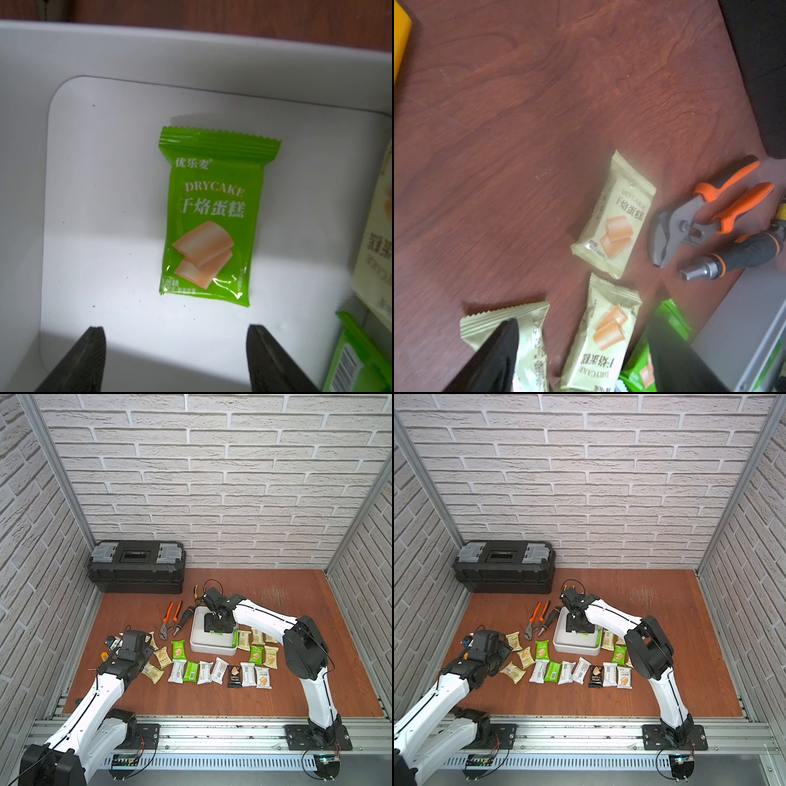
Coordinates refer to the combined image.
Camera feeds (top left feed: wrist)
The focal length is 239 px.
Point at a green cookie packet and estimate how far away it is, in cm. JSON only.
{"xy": [208, 217], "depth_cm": 11.8}
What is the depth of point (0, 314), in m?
0.12
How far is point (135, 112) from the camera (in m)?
0.13
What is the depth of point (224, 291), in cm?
12.4
